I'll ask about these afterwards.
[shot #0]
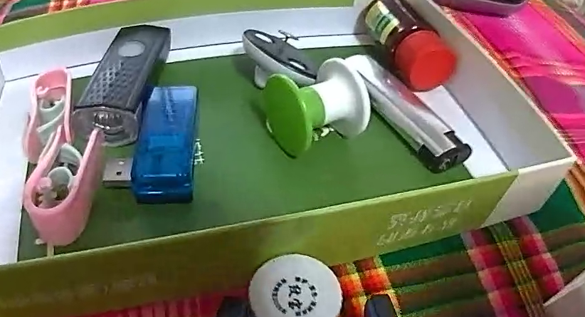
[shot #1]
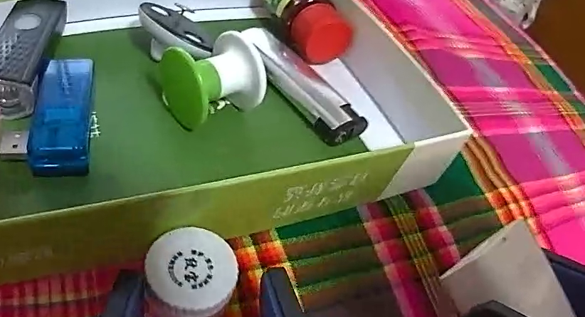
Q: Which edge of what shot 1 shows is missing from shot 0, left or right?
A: right
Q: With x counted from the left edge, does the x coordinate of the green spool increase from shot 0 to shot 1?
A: no
